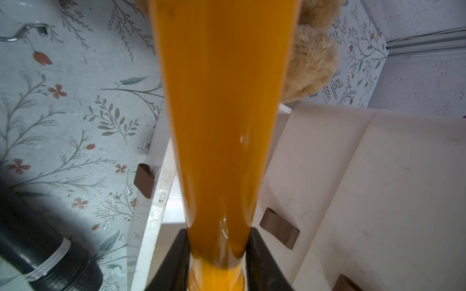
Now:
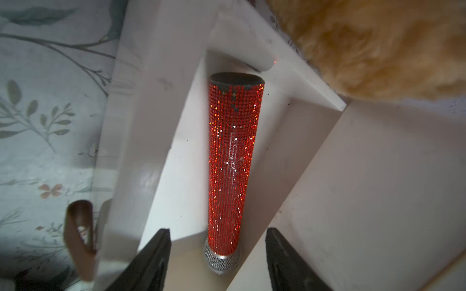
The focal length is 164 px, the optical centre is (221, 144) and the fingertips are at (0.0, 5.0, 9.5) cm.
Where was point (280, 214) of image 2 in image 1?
[262, 185]
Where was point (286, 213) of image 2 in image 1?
[265, 183]
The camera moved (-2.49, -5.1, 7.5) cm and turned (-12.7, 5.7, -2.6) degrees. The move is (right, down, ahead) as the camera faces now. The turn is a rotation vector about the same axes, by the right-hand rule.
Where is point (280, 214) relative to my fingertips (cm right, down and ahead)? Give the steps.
In image 1: (262, 185)
Lens distortion: small
With the camera's turn undone = (262, 185) rotated by (12.7, -5.7, 2.6) degrees = (243, 149)
Disparity in y = 149 - 214 = -65 px
Pixels from centre = 149 - 144 = 5 px
Depth = (focal length · move down - pixels from centre · move ahead) / disparity = (164 · (-5.1) - 5 · 7.5) / (-65) = (-836.4 - 37.5) / (-65) = -873.9 / (-65) = 13.4 cm
Right of the camera ≈ 4.8 cm
Down from the camera ≈ 5.4 cm
From the fingertips = (right, down, depth) - fingertips = (4.8, 5.4, 13.4) - (0.0, 5.0, 9.5) = (4.8, 0.4, 3.9) cm
Is that point where the fingertips would close? no
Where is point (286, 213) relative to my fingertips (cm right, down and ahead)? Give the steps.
In image 1: (265, 183)
Lens distortion: small
With the camera's turn undone = (265, 183) rotated by (12.7, -5.7, 2.6) degrees = (246, 147)
Disparity in y = 147 - 213 = -66 px
Pixels from centre = 147 - 144 = 3 px
Depth = (focal length · move down - pixels from centre · move ahead) / disparity = (164 · (-5.1) - 3 · 7.5) / (-66) = (-836.4 - 22.5) / (-66) = -858.9 / (-66) = 13.0 cm
Right of the camera ≈ 5.2 cm
Down from the camera ≈ 5.2 cm
From the fingertips = (right, down, depth) - fingertips = (5.2, 5.2, 13.0) - (0.0, 5.0, 9.5) = (5.2, 0.2, 3.5) cm
Is that point where the fingertips would close? no
